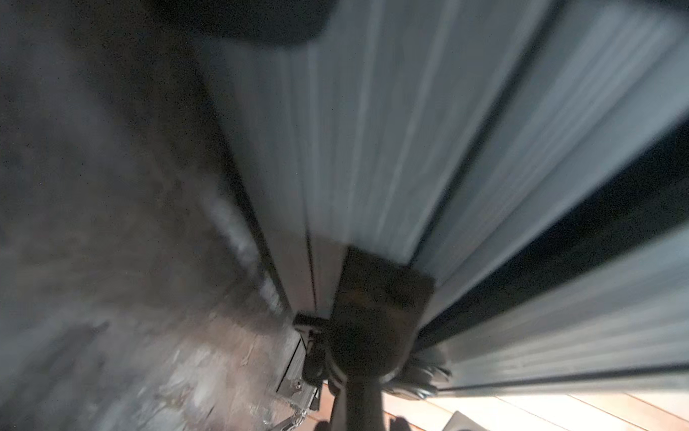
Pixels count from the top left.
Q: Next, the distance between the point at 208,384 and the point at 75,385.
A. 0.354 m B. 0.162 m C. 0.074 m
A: C
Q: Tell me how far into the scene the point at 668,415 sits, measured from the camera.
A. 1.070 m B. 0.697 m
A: B
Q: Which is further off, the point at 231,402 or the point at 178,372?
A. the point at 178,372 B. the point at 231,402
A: B
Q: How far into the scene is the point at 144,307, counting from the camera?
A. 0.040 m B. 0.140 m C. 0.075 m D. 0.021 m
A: C
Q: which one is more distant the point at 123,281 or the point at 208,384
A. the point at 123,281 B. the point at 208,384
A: B
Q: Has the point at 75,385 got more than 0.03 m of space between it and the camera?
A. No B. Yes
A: B
